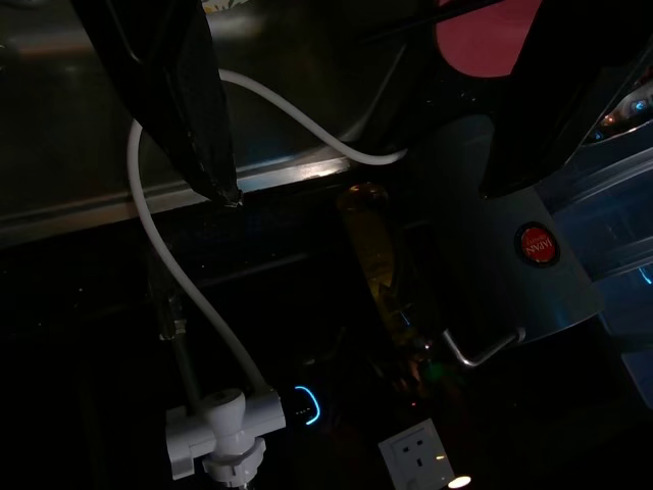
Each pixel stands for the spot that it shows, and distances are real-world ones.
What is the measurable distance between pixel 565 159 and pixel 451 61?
24.1cm

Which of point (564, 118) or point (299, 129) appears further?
point (299, 129)

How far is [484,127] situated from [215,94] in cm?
42.2

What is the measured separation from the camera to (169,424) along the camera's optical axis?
0.929ft

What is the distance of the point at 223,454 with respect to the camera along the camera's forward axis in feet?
0.923

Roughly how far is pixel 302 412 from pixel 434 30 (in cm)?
43.5

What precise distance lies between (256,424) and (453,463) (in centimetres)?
34.4

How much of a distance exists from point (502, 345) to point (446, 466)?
23.8 cm

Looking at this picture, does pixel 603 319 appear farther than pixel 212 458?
Yes

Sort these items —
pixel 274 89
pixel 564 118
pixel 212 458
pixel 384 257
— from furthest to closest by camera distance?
pixel 384 257 > pixel 274 89 > pixel 212 458 > pixel 564 118

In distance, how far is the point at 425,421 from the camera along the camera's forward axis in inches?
20.70

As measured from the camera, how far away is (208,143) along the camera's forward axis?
0.278ft

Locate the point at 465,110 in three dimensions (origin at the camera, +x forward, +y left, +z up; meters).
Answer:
(0.431, -0.152, 0.153)

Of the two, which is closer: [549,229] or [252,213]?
[549,229]

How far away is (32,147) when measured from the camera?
412 mm

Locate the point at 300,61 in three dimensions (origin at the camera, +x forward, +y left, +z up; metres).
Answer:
(0.462, 0.027, 0.220)

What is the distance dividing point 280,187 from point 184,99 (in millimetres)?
427

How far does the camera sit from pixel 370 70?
39.7cm

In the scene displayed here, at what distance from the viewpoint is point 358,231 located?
0.536 meters

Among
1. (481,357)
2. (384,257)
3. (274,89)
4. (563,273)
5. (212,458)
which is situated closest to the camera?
(212,458)

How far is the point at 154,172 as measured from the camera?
44.1 cm

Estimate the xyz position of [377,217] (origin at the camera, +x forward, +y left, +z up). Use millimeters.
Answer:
(557, -73, 48)

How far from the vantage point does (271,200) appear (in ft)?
1.667
